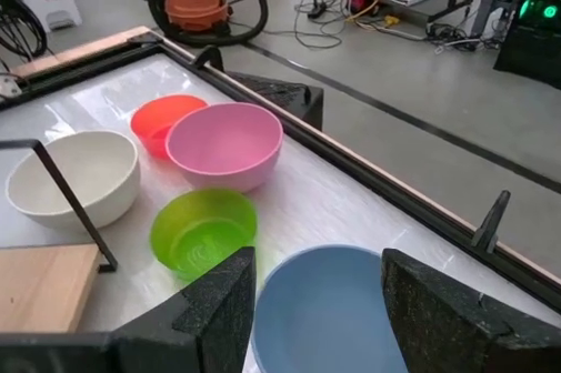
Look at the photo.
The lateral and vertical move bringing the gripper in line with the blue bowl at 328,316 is 28mm to the right and 169mm down.
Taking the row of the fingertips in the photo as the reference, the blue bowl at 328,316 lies below it.
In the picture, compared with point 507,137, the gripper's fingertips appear lower.
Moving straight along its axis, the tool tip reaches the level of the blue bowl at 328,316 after 189mm.
